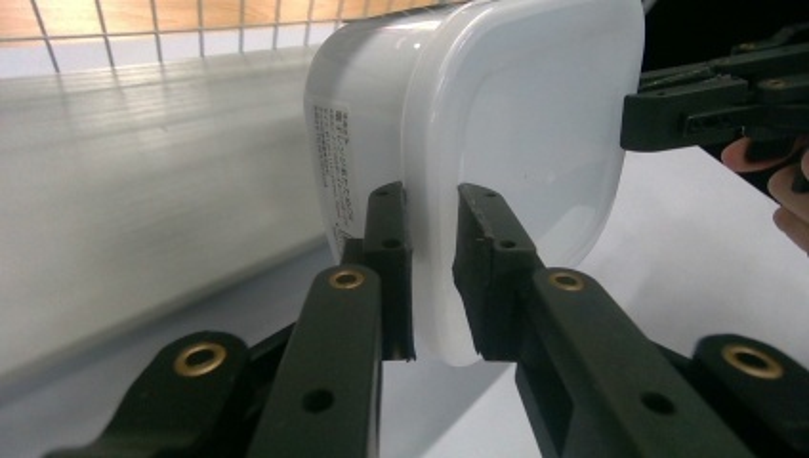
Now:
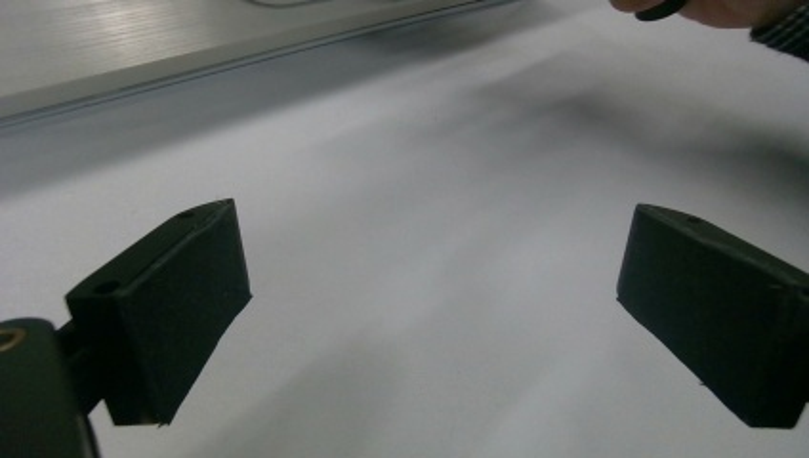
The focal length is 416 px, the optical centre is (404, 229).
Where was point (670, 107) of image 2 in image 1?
[674, 320]
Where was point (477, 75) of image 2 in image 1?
hidden
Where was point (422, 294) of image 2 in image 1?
out of view
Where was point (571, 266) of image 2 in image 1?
out of view
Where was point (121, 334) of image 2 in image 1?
on the gripper
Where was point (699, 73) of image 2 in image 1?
[694, 265]
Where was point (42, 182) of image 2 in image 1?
out of view
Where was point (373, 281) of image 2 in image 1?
out of view
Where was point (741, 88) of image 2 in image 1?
[730, 286]
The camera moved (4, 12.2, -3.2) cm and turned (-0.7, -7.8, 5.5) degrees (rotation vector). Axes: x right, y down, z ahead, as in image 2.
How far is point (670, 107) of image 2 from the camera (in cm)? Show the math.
In image 1: (674, 320)
Lens distortion: small
Without the rotation = (674, 320) rotated by (0.7, 7.8, -5.5) degrees = (770, 292)
Parallax in y = 292 - 107 = 185 px
Pixels from centre = 292 - 229 = 63 px
Depth = (focal length * move down - pixels from centre * move ahead) / parallax = (416 * 12.2 - 63 * (-3.2)) / 185 = (5075.2 - (-201.6)) / 185 = 5276.8 / 185 = 28.5 cm
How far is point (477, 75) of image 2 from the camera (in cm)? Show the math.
In image 1: hidden, so can't triangulate
Depth ~ 26.8 cm
